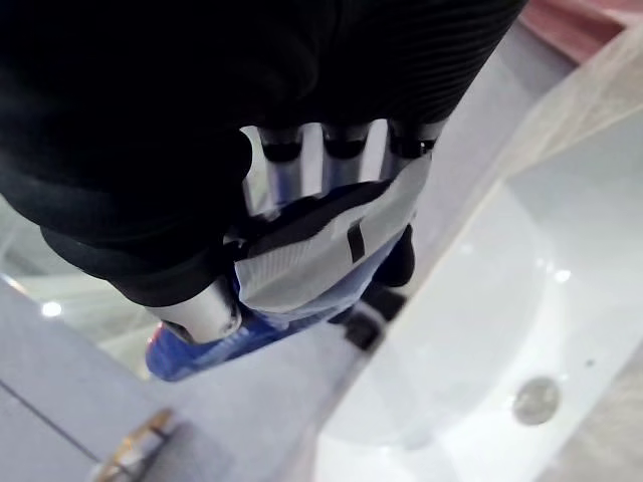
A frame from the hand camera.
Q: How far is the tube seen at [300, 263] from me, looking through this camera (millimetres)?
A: Around 86 mm.
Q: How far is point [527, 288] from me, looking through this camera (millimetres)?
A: Around 390 mm.
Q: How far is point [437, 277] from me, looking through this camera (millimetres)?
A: Around 435 mm.
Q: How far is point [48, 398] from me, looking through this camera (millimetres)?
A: Around 622 mm.
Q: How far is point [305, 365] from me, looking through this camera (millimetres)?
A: Around 569 mm.
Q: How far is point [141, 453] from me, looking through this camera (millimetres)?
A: Around 513 mm.
